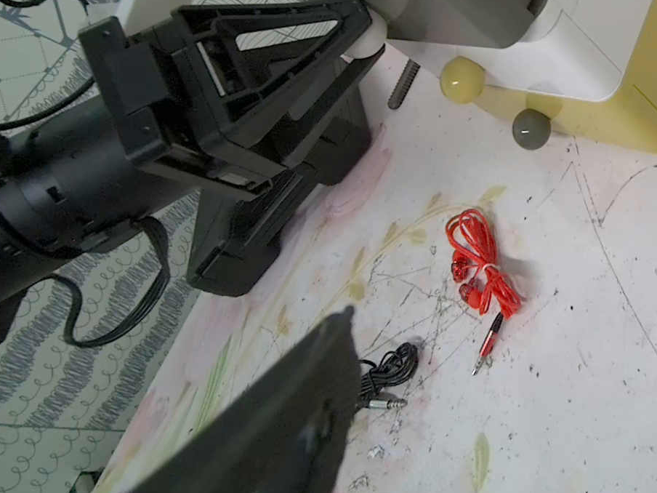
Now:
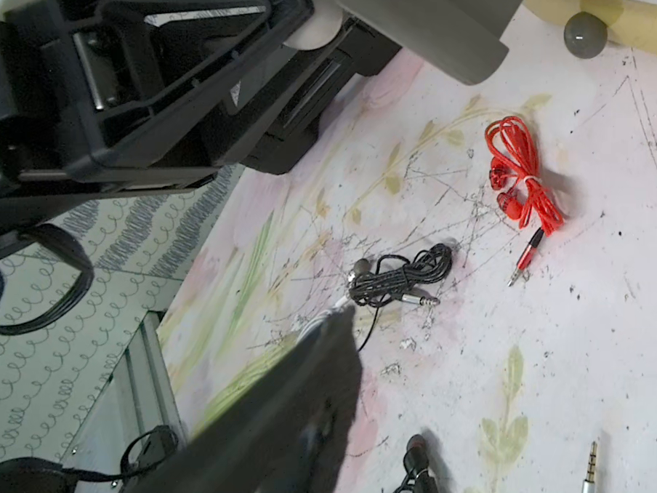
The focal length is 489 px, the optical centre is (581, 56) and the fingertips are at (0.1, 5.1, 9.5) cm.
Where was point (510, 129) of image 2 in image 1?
[469, 222]
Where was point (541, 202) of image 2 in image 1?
[499, 287]
